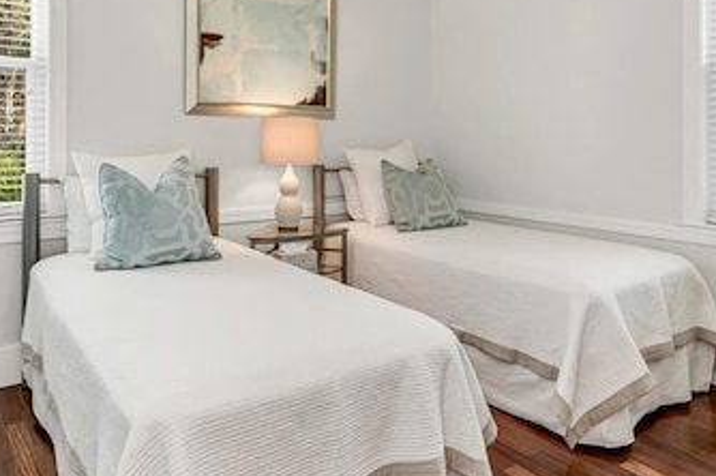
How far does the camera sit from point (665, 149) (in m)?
2.97

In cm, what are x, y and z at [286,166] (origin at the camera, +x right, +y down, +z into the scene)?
(-42, -42, 343)

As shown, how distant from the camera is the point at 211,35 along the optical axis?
3.14 meters

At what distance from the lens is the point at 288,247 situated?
3.49 m

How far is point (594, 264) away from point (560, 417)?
657 mm

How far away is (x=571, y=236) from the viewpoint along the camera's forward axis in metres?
3.26

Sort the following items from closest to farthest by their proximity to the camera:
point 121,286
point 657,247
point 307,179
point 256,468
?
point 256,468
point 121,286
point 657,247
point 307,179

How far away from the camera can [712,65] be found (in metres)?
2.76

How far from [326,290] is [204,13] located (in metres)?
1.81

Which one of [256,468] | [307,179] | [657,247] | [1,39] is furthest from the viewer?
[307,179]

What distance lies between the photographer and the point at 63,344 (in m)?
1.87

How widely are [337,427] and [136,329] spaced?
0.65m

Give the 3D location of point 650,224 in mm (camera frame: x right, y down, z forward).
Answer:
(1455, -87, 3072)

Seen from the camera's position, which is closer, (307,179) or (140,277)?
(140,277)

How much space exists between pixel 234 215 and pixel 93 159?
874 mm

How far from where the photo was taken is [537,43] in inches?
136

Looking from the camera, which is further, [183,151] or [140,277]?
[183,151]

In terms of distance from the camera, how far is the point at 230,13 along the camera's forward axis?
3.18 m

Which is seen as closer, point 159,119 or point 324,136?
point 159,119

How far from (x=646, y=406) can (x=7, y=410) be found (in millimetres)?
2595

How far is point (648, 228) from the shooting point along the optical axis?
10.1 feet

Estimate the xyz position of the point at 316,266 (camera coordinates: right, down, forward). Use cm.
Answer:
(-23, 14, 333)

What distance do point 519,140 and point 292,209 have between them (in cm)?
147
